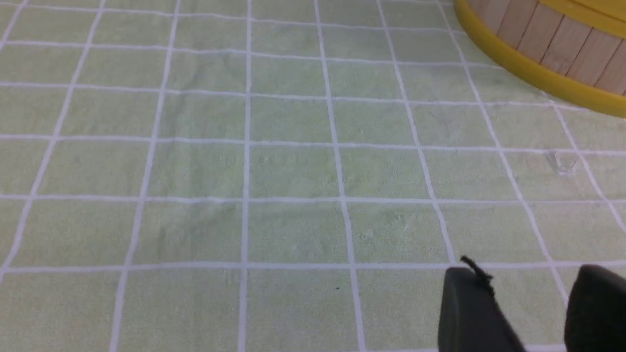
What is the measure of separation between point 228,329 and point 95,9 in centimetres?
23.5

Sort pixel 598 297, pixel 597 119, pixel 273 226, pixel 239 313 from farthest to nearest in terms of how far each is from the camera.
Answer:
pixel 597 119
pixel 273 226
pixel 239 313
pixel 598 297

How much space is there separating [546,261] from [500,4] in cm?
17.5

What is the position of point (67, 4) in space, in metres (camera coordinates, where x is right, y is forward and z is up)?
(-0.154, 0.334, 0.108)

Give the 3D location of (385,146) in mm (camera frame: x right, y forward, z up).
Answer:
(40, 285, 16)

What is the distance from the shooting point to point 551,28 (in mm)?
314

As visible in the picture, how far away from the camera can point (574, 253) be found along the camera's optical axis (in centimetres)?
25.1

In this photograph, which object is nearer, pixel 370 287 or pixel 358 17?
pixel 370 287

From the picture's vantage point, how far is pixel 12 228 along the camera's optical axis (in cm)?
22.2

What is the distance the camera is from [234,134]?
0.905 feet

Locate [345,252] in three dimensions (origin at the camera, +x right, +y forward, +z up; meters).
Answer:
(0.015, 0.235, -0.034)

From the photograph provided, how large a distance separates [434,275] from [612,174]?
13.6 centimetres

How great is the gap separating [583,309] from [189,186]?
184 millimetres

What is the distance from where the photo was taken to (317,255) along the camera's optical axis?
0.760 ft

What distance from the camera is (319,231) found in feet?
0.791

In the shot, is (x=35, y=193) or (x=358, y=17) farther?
(x=358, y=17)

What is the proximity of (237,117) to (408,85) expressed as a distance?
0.361 ft

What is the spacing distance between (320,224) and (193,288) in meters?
0.064

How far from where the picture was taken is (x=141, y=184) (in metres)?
0.246

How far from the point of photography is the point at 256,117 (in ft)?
0.941

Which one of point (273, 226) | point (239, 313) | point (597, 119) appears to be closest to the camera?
point (239, 313)

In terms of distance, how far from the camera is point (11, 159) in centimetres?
24.6

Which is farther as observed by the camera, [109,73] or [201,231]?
[109,73]
